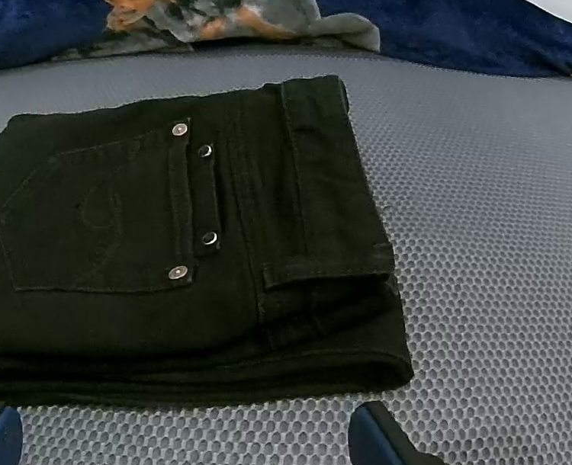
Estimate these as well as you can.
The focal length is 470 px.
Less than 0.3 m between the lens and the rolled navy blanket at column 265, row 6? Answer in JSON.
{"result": false}

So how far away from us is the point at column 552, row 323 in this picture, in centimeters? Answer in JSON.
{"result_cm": 23.5}

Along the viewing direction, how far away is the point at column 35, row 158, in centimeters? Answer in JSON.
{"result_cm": 27.8}

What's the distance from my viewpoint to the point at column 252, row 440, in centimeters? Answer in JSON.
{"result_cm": 19.0}

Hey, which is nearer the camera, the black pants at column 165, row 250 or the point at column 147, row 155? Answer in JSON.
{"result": "black pants at column 165, row 250"}

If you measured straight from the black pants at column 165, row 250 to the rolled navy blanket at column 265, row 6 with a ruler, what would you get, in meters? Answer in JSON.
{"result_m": 0.311}

